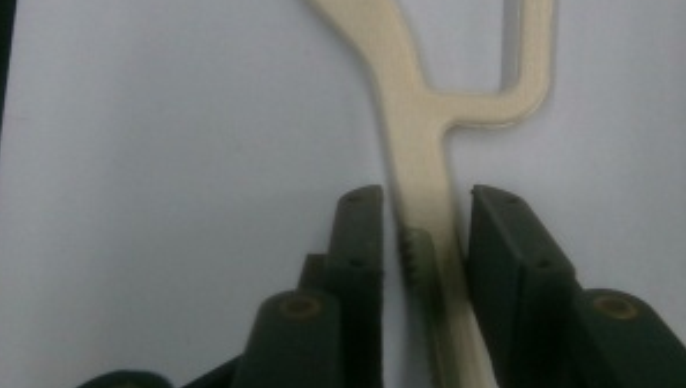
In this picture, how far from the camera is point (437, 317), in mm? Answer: Approx. 96mm.
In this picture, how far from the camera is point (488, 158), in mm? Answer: Approx. 106mm.
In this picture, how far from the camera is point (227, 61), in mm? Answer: Approx. 105mm.
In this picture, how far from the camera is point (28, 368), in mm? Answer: Approx. 103mm.
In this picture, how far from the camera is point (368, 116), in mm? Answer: Approx. 104mm.
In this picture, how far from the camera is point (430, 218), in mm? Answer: Approx. 97mm.
